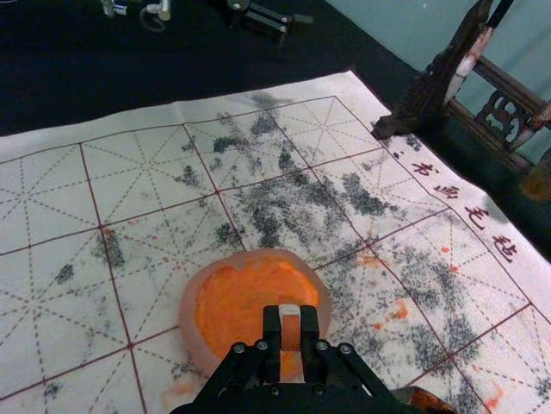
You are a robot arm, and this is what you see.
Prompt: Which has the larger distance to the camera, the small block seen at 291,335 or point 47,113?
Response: point 47,113

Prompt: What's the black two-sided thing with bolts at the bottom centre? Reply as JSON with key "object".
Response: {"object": "robot gripper"}

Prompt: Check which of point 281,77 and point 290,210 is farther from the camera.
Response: point 281,77

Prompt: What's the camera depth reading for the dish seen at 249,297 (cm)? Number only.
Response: 23.2

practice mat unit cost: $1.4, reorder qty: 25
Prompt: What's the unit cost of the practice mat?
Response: $1.4 each

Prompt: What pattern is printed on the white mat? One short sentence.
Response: It has a grid of red-brown squares, with dashed guide lines crossing inside them.

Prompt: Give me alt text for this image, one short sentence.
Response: A black robot gripper reaches over a round orange item on a stained, gridded calligraphy mat.

